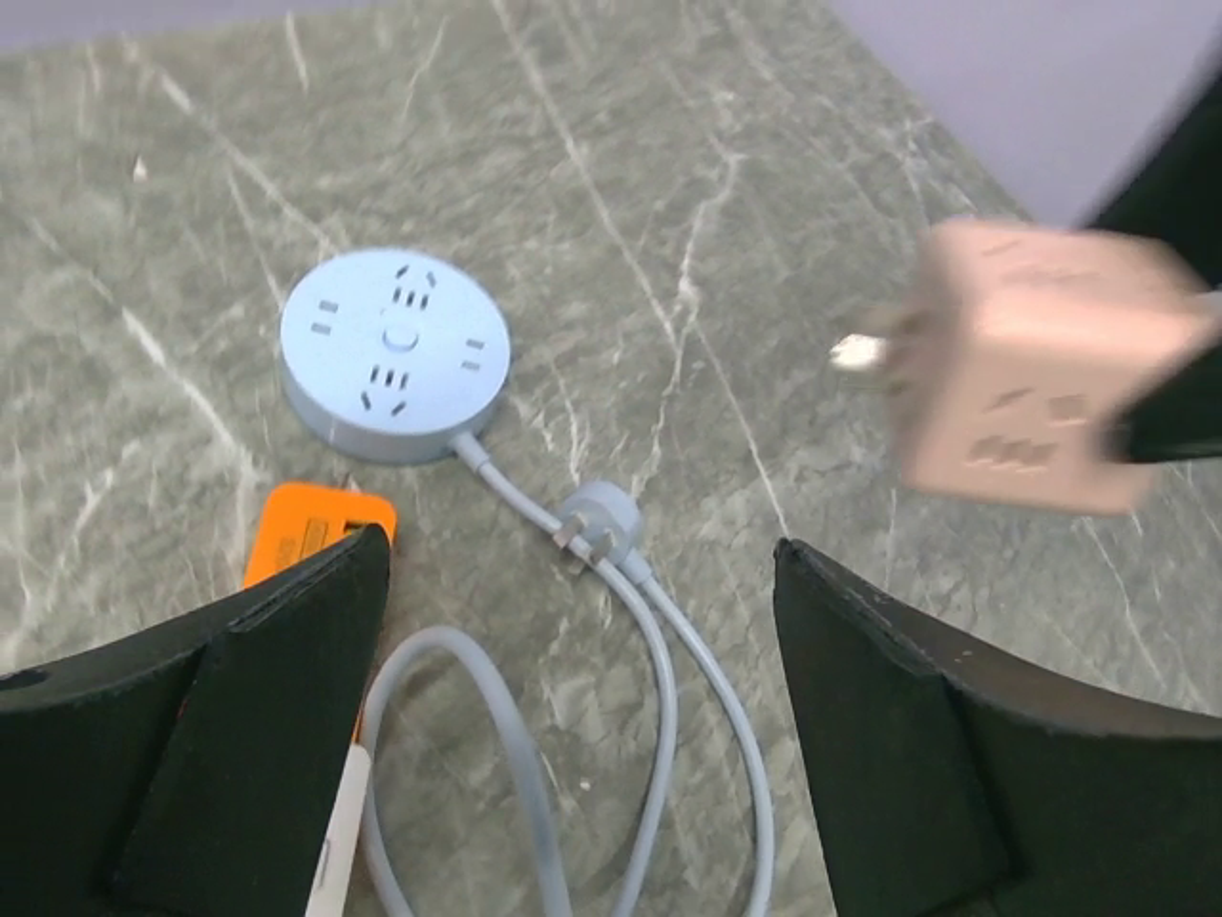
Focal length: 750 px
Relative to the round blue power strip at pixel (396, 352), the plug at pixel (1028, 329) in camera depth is closer.
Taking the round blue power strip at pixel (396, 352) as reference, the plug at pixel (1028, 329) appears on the right side in the photo.
